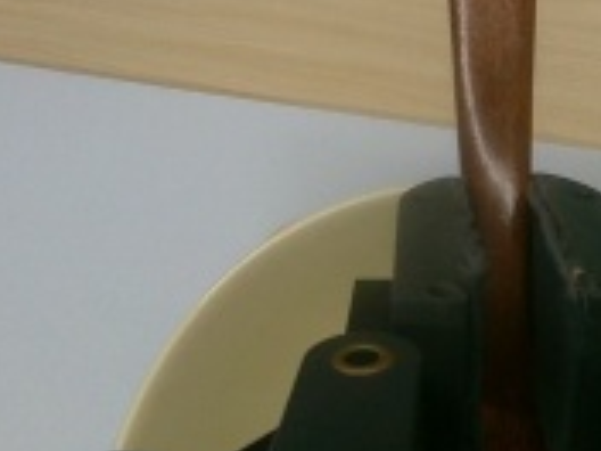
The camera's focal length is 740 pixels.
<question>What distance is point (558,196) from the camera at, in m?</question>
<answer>0.094</answer>
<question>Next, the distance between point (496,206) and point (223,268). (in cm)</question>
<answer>15.5</answer>
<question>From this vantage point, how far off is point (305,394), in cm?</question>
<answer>6.8</answer>
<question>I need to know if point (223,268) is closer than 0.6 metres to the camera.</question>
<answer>Yes.</answer>
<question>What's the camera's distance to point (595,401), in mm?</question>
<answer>75</answer>
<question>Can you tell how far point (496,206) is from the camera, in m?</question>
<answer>0.096</answer>
